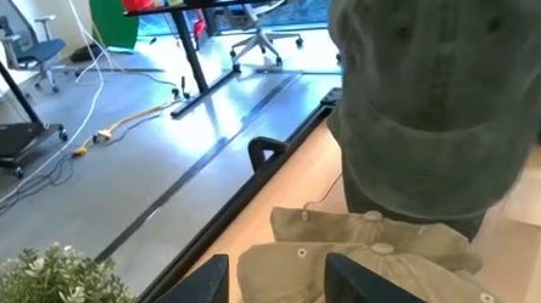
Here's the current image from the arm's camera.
In the wrist camera view, aligning the jaws with the plant at (x=39, y=293) takes a move of 17 cm left and 12 cm down.
Seen from the wrist camera, the tan caps at (x=417, y=281) is offset from the fingertips by 12 cm right.
The approach depth from the fingertips to the plant at (x=39, y=293) is about 19 cm.
